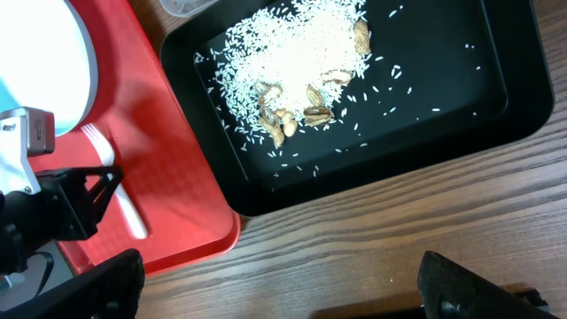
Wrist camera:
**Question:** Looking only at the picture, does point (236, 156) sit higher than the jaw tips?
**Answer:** Yes.

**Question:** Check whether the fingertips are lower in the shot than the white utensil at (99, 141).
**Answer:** Yes.

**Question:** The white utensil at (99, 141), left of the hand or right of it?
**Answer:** Easy: left.

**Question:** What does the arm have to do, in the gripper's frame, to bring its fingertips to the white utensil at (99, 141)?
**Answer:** Move 0.222 m to the left, 0.054 m down and 0.252 m forward.

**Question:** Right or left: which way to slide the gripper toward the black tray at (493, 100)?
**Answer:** Right, I think.

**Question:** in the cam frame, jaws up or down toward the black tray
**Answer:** Up, in the camera frame.

